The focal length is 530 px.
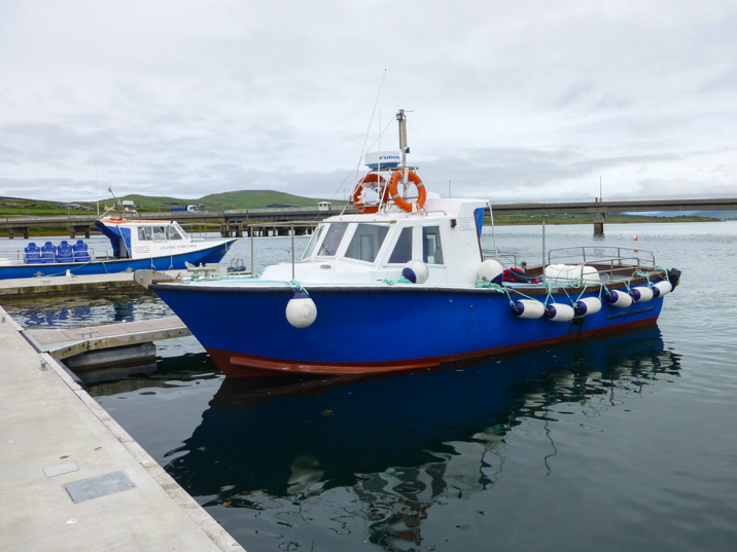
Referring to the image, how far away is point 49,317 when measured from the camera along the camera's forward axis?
1534 centimetres

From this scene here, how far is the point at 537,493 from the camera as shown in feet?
17.0

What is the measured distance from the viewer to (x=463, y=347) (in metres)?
9.38

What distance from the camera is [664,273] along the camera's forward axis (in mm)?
13004

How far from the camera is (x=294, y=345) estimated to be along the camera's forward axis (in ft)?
26.5

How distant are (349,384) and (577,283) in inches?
216

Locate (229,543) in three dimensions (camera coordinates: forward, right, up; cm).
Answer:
(330, -86, -166)

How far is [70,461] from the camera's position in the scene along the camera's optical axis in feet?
14.5

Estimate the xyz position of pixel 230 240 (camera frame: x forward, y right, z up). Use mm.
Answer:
(24750, -6432, 1675)

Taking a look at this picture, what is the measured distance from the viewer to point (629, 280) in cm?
1196

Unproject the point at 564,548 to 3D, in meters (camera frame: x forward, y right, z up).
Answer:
(4.27, 1.57, -2.18)

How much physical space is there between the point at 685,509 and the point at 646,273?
886 centimetres

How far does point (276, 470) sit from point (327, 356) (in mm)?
2703

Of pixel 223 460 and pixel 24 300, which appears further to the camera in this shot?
pixel 24 300

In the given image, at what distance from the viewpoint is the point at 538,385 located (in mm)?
8717

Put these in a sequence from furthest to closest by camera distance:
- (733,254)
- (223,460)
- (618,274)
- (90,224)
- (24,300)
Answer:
(90,224)
(733,254)
(24,300)
(618,274)
(223,460)

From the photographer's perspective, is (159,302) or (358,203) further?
(159,302)

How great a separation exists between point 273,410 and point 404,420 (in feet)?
6.08

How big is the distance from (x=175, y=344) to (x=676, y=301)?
14680 millimetres

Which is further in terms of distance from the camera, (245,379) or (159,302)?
(159,302)

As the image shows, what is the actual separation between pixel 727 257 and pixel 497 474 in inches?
1340

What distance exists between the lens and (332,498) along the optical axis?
515 cm

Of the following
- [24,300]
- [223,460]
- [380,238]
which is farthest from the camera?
[24,300]
